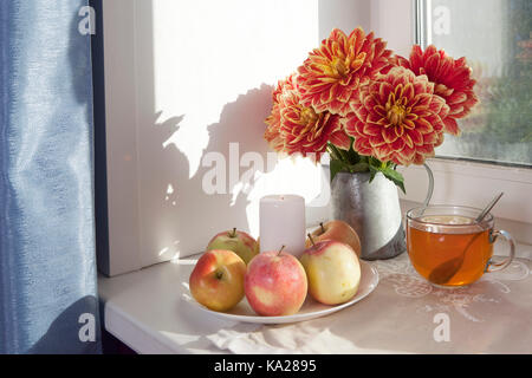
> How far does the camera sit from the metal spoon @ 458,261? (in centimeters) Answer in a sentence.
I'd say 99.5 cm.
> What distance separates the red apple @ 331,272 from the camera? (in centimeters) Answer in a sentence.
Its depth is about 95.3 cm.
> So how far away from us is the surface at 20,118 in this picture? (in centimeters) Answer in a sentence.
It's about 90.0 cm away.
> Compute the depth of the flower bouquet @ 369,124 in camera coordinates. (in centimeters) Tell me briefly.
Depth: 102.2 cm.
> For this image, determine the depth of the white plate @ 303,313. (in centimeters) Tell me briefly.
94.2 cm from the camera.
